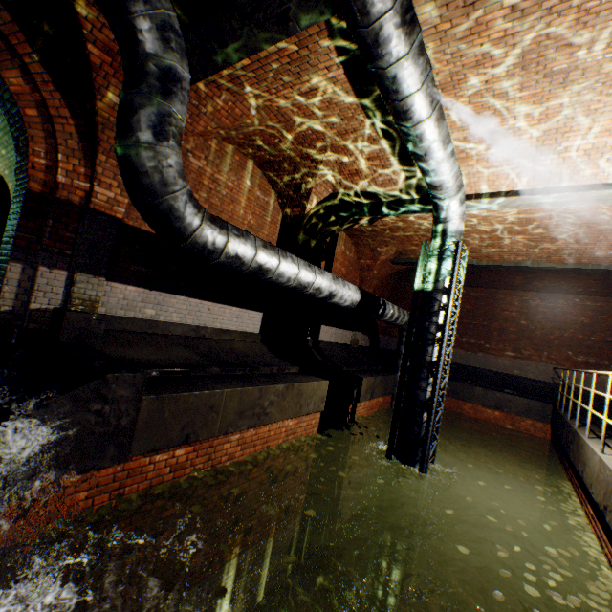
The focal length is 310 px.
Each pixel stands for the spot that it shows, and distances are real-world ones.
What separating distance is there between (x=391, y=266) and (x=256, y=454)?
979 centimetres

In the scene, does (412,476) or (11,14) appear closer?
(11,14)

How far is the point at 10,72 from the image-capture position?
3.97 m

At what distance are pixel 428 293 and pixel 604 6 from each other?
4277 mm

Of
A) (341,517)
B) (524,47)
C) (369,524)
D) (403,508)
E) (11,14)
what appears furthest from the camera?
(369,524)

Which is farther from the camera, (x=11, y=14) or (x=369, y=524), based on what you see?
(x=369, y=524)

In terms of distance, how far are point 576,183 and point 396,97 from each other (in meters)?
4.00

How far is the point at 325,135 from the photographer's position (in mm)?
5852

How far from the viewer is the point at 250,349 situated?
7438 millimetres

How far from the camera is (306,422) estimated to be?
654 centimetres

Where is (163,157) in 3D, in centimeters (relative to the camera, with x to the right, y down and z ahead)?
(-138, -145, 298)

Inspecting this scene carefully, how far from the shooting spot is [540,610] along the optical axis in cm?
698

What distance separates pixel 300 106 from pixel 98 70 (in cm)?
289

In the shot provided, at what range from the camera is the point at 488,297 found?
14.5 m

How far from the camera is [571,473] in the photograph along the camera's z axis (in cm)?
680

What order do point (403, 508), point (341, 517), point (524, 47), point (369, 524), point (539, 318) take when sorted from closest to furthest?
point (524, 47)
point (403, 508)
point (341, 517)
point (369, 524)
point (539, 318)

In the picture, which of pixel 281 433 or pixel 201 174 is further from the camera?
pixel 201 174

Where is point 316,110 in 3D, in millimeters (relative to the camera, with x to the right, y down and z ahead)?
(186, -3315, 5188)

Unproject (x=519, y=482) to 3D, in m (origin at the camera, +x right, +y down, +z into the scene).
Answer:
(7.74, 6.39, 11.09)

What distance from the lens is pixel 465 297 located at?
15070 millimetres

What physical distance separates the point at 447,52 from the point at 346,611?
10.2 m

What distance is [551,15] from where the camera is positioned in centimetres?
312

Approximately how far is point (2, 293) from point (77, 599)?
3.82 m
